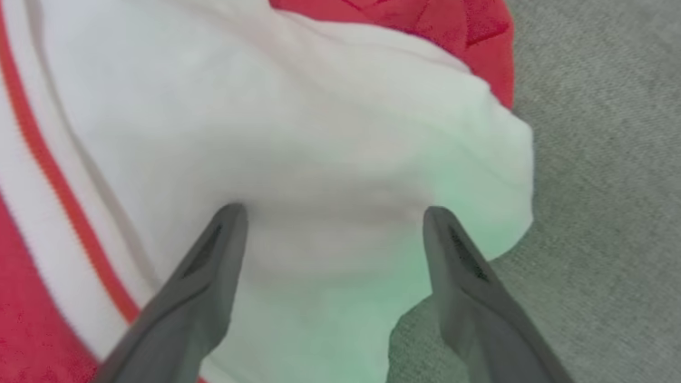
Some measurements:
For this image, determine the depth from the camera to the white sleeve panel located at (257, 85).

I'd say 3.8in.

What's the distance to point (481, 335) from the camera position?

Around 3.1in.

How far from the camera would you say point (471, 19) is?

It's 5.0in away.

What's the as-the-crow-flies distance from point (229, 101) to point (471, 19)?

Somewhere around 3.0in.

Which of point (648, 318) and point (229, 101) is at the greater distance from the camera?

The farther one is point (648, 318).

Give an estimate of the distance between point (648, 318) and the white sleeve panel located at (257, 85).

About 5.9in apart.

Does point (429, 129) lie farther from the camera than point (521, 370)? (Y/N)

Y.

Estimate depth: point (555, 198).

About 5.8in from the camera.

